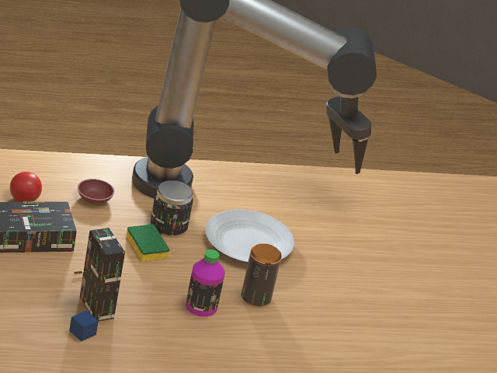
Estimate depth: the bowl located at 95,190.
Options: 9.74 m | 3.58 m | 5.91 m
3.58 m
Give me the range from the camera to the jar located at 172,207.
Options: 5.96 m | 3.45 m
3.45 m
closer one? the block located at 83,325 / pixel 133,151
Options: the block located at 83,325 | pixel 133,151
the block located at 83,325
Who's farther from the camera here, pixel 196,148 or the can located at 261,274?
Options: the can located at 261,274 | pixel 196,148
pixel 196,148
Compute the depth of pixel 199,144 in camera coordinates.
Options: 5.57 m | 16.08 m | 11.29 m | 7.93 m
5.57 m
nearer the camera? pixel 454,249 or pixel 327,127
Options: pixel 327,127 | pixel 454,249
pixel 454,249
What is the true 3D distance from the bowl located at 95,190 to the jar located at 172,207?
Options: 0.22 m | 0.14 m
0.22 m
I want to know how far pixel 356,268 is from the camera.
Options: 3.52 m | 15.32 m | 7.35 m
3.52 m
